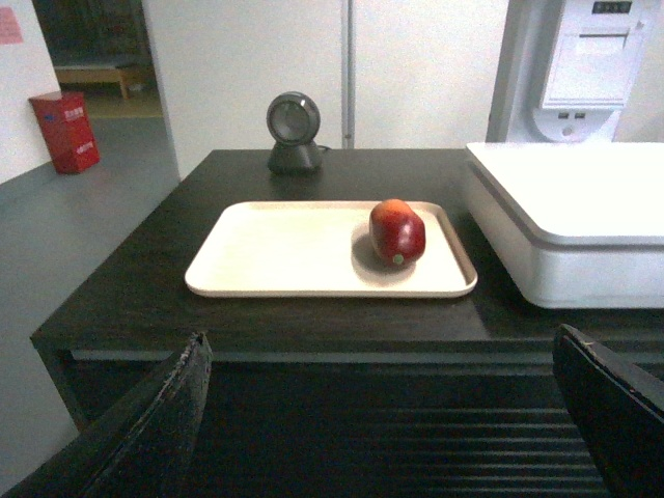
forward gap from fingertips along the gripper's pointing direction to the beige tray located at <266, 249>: 0.365 m
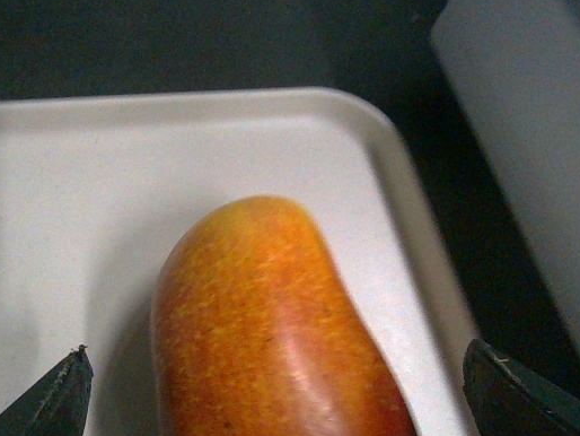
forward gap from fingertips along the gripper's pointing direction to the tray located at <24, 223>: 0.071 m
